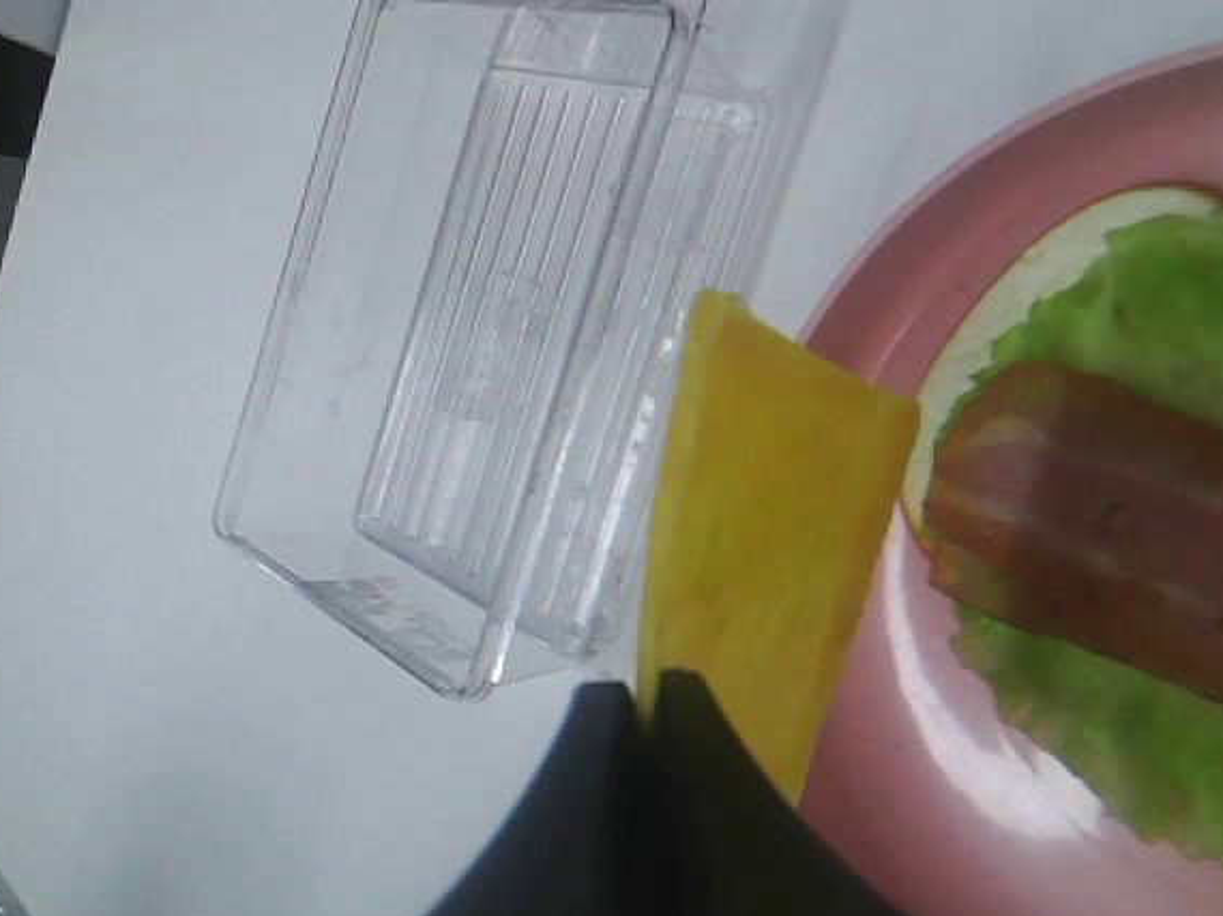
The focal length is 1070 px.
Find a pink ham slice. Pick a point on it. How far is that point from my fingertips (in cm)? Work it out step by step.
Where the fingertips would meet: pixel (623, 754), depth ~ 12.0 cm
Pink ham slice: pixel (1103, 520), depth ~ 20.0 cm
Ahead = object depth - fingertip depth = 20.0 - 12.0 = 8.0 cm
Right of the fingertips ~ 8.9 cm
Down from the fingertips ~ -2.3 cm
Total distance = sqrt(ahead**2 + right**2 + down**2) = sqrt(8.0**2 + 8.9**2 + (-2.3)**2) = 12.2 cm
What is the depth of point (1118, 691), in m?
0.199
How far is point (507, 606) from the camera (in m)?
0.273
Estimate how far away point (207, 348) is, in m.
0.453
